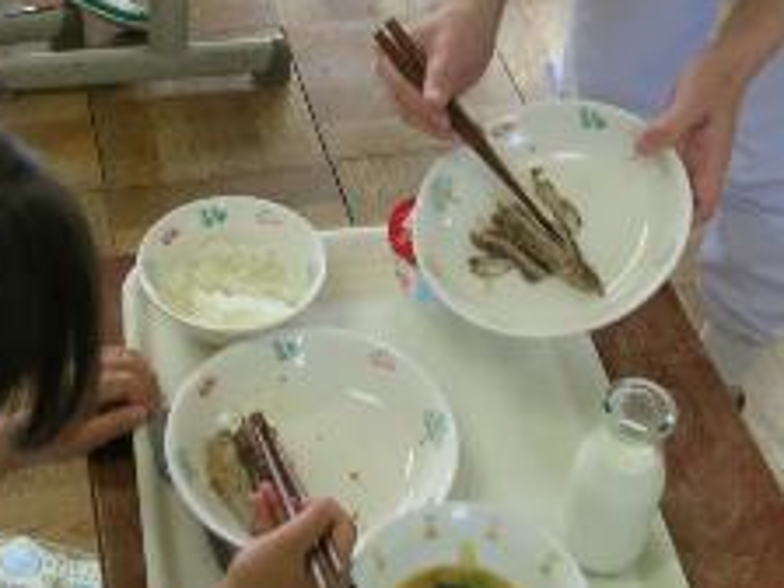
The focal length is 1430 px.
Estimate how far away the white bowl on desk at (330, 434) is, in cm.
108.5
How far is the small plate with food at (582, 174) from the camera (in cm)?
119.9
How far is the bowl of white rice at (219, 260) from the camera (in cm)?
122.0
